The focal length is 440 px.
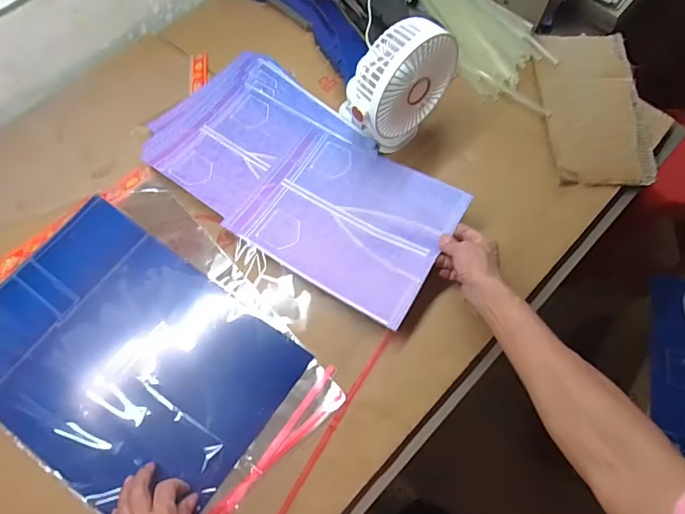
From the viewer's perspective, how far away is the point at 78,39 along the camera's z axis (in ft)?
2.47

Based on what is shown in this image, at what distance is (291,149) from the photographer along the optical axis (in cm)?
66.8

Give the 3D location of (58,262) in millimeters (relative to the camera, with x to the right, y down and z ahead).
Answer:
(-383, 8, 590)

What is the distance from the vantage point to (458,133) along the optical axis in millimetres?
693

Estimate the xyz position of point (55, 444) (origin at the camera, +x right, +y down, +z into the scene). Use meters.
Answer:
(-0.338, 0.221, 0.518)

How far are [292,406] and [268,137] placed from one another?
39.8 centimetres

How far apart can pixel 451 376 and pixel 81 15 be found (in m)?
0.81

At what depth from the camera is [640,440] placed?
0.32 m

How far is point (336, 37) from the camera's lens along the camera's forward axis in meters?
0.72

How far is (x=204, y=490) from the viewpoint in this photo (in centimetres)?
52.5

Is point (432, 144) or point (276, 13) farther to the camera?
point (276, 13)

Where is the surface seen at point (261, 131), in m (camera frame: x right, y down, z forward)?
(-0.126, -0.195, 0.683)

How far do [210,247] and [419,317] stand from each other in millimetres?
307

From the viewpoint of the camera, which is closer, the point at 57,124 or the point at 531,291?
the point at 531,291

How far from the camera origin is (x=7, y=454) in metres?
0.52

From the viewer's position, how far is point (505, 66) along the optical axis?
2.383 ft

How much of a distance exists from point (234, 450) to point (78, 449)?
0.597ft

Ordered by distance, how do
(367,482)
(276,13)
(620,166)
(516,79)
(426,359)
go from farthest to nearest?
(276,13) > (516,79) > (620,166) > (426,359) > (367,482)

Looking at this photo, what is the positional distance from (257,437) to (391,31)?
517 mm

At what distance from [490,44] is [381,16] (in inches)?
7.54

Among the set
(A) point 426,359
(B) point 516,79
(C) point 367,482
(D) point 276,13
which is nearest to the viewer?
(C) point 367,482

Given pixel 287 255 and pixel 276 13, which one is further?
pixel 276 13

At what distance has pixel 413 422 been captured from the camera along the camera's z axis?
53.7 cm
